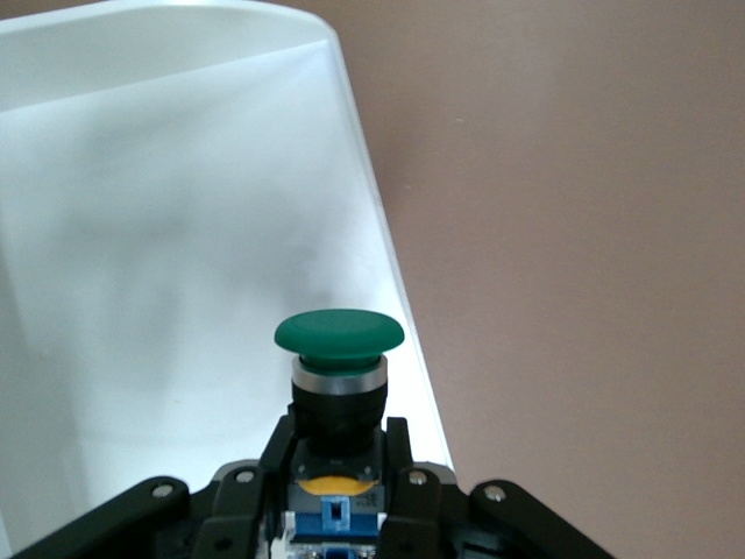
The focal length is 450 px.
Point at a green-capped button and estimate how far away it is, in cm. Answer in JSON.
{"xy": [334, 340], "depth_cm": 14.1}
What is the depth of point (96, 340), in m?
0.252
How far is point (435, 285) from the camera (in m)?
0.333
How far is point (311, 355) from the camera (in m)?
0.139
